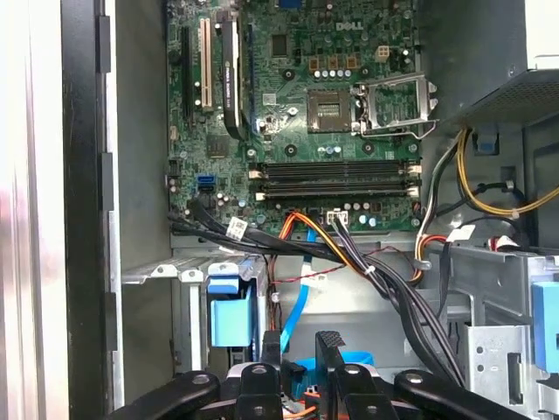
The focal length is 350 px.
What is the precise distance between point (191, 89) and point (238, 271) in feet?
0.719

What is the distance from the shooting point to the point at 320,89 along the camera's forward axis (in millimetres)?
340

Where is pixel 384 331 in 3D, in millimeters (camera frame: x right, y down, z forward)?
(110, 120, 353)

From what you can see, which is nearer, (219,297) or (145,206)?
(219,297)

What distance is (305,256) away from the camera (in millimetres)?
297

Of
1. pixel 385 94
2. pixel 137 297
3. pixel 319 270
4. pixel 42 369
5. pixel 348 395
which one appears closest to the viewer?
pixel 348 395

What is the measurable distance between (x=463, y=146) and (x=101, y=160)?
0.298 metres

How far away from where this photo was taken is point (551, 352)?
0.180 meters

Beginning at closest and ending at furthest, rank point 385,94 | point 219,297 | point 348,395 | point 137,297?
1. point 348,395
2. point 219,297
3. point 137,297
4. point 385,94

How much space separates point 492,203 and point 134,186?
1.089ft

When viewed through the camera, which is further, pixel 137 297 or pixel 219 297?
pixel 137 297

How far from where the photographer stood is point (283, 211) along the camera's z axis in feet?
1.103

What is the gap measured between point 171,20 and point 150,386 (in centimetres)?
34.0

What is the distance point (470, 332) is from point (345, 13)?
1.010 feet

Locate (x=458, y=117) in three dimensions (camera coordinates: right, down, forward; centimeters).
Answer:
(15.1, -8.0, 28.7)

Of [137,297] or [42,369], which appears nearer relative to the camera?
[137,297]

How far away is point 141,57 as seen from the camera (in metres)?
0.279

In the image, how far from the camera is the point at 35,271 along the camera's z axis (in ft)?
1.197

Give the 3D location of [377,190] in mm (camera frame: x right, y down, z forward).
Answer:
(95, -22, 330)

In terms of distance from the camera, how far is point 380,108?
33.7cm

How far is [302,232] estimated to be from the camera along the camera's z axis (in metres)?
0.319

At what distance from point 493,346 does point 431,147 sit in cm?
21.3

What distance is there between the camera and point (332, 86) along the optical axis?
0.340m
